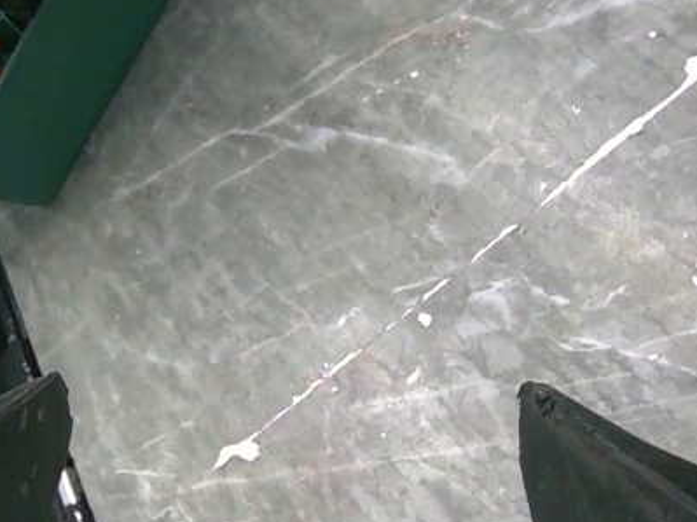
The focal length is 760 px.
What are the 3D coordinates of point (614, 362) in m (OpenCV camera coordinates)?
(0.112, 0.043, 0.324)

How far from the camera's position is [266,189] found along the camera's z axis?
1.442ft

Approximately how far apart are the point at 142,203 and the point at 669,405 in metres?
0.34

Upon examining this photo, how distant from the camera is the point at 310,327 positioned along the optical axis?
40.7cm

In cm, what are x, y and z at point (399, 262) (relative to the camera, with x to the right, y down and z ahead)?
(2.5, 0.1, 38.7)

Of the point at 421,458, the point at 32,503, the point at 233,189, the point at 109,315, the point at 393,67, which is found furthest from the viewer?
the point at 109,315

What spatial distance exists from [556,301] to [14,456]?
266 mm

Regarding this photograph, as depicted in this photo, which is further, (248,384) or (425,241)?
(248,384)

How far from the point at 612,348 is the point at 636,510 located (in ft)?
0.81

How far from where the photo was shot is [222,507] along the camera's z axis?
415 millimetres

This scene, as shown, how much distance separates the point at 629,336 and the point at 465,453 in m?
0.09

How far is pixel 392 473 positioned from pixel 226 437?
0.11 m

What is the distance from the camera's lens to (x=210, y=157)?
46.7 centimetres

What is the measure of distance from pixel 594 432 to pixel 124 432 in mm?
402

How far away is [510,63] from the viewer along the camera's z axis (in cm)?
37.5

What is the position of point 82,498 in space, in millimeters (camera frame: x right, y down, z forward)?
(-172, 154, 476)

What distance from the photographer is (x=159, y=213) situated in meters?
0.48

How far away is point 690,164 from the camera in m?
0.32

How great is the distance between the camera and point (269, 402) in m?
0.41

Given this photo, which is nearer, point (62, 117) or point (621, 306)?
point (621, 306)

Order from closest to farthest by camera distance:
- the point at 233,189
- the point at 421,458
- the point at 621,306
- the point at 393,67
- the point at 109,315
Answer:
1. the point at 621,306
2. the point at 421,458
3. the point at 393,67
4. the point at 233,189
5. the point at 109,315

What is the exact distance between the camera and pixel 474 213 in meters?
0.37

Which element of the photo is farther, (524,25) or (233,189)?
(233,189)
